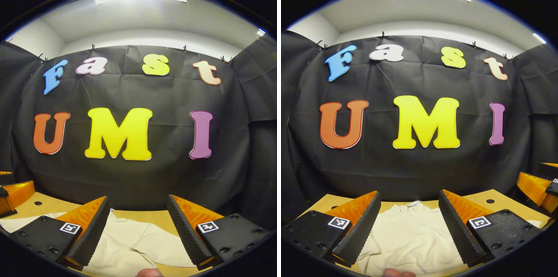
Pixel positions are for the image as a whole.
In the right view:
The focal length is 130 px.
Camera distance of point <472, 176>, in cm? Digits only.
64.9
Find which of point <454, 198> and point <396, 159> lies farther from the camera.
point <396, 159>
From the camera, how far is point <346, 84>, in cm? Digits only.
55.9
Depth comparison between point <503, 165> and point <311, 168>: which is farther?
point <503, 165>
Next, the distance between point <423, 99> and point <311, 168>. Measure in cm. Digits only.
79.0
